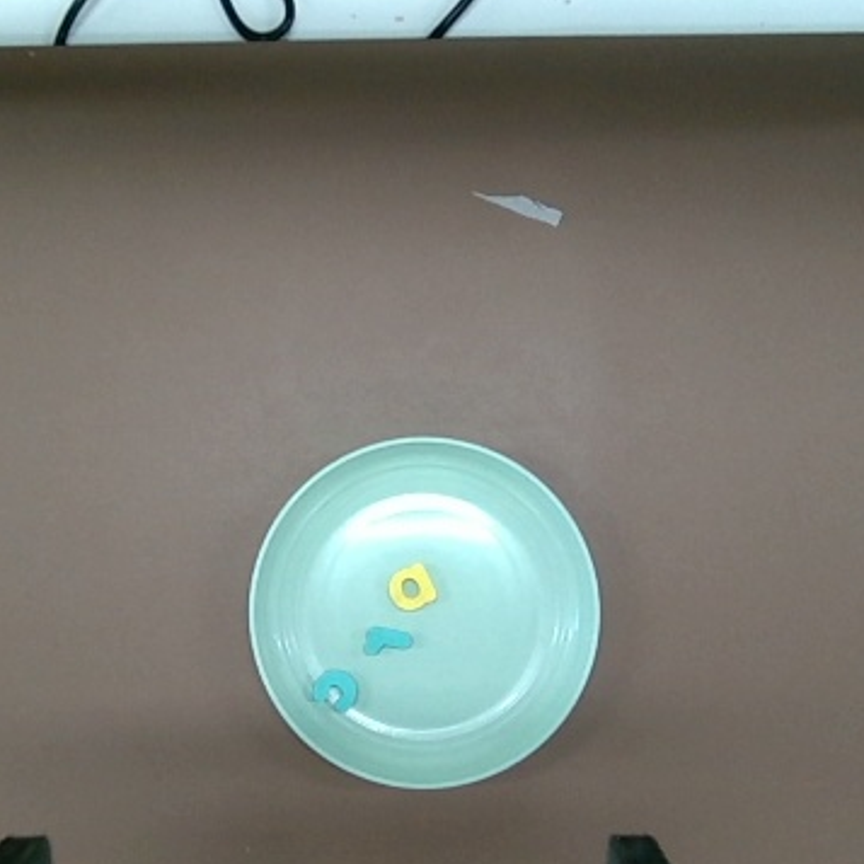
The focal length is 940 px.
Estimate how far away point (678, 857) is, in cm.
54.4
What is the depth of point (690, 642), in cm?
55.1
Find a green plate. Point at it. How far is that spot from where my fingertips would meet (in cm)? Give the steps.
Where the fingertips would meet: at (333, 856), depth ~ 16.4 cm
Green plate: at (429, 715), depth ~ 54.2 cm
Ahead = object depth - fingertip depth = 54.2 - 16.4 = 37.8 cm
Right of the fingertips ~ 3.2 cm
Down from the fingertips ~ 6.1 cm
Distance = sqrt(ahead**2 + right**2 + down**2) = sqrt(37.8**2 + 3.2**2 + 6.1**2) = 38.4 cm
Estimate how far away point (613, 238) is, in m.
0.56
